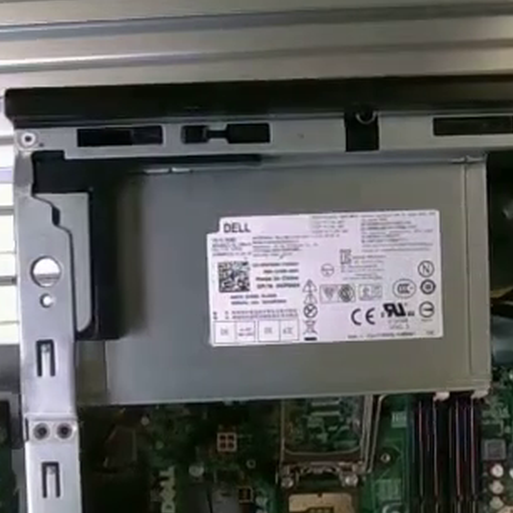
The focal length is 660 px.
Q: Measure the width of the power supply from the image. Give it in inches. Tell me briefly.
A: 3.0 inches or so.
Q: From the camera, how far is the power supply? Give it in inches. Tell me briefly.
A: Looks like 8.6 inches.
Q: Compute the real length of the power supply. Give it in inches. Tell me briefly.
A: Somewhere around 4.9 inches.
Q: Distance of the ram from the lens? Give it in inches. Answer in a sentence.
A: It's roughly 14.2 inches from the lens.
